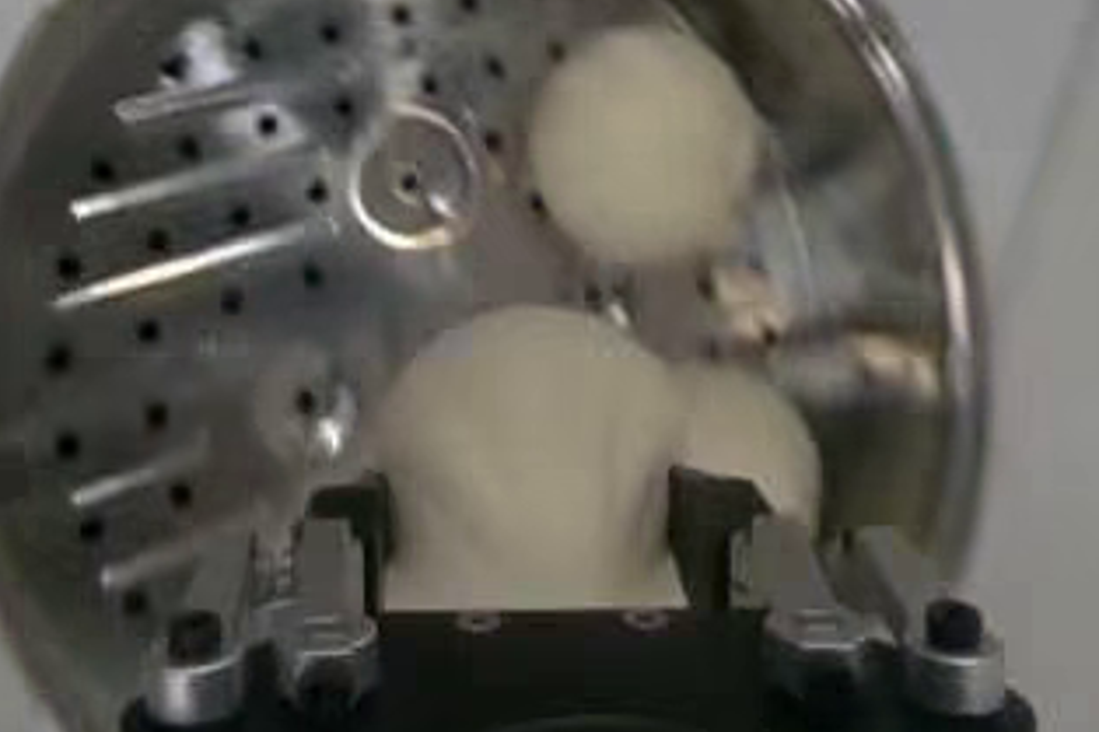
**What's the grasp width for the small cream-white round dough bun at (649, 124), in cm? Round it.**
7

